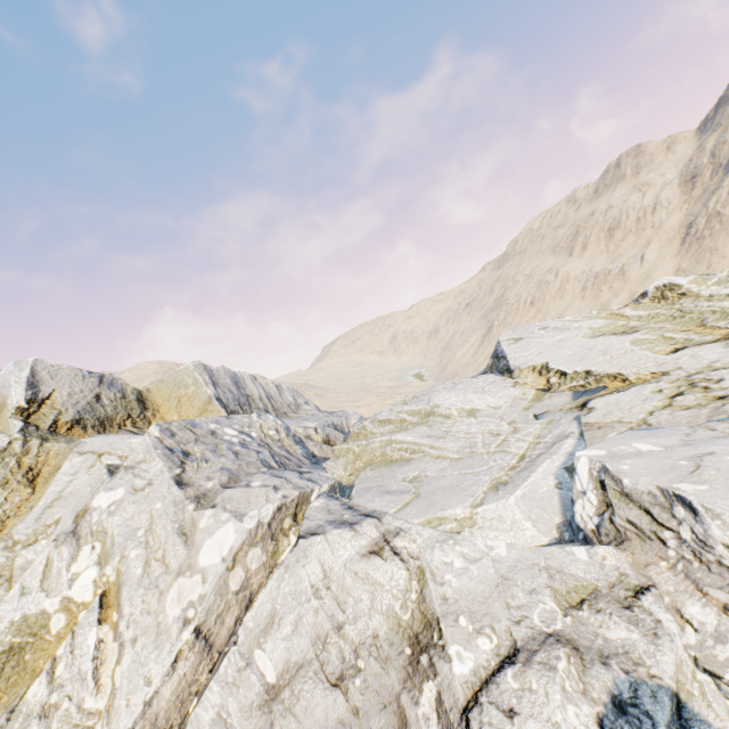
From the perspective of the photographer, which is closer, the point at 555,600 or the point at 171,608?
the point at 555,600

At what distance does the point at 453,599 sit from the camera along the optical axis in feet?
15.4

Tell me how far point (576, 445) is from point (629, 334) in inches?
196

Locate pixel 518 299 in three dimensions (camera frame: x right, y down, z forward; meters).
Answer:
(32.53, -13.80, 76.81)

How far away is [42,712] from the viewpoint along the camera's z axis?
17.4 ft

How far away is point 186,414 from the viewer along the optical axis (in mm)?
18172

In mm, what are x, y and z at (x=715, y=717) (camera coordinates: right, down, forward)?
(3384, 3395, 3510)

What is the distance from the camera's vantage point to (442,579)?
16.0 ft

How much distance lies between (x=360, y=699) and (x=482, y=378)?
1227 centimetres

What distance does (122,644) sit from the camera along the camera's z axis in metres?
5.62

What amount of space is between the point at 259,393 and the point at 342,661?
19052 mm

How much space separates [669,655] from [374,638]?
3.27 metres

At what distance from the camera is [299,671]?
4.85 metres

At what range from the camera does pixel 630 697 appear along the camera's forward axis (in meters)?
3.61

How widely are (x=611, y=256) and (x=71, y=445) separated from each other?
2981 inches

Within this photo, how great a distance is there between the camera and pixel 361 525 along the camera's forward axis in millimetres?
5754

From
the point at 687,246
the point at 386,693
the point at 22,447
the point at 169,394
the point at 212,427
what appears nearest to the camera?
the point at 386,693

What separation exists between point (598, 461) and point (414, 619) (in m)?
3.43

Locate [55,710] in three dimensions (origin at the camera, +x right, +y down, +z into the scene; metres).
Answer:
(-4.47, 5.00, 5.27)

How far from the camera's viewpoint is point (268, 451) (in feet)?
37.1

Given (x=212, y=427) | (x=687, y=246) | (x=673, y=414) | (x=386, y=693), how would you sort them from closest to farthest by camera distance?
(x=386, y=693) → (x=673, y=414) → (x=212, y=427) → (x=687, y=246)

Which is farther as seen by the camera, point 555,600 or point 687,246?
point 687,246

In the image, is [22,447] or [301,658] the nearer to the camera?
[301,658]
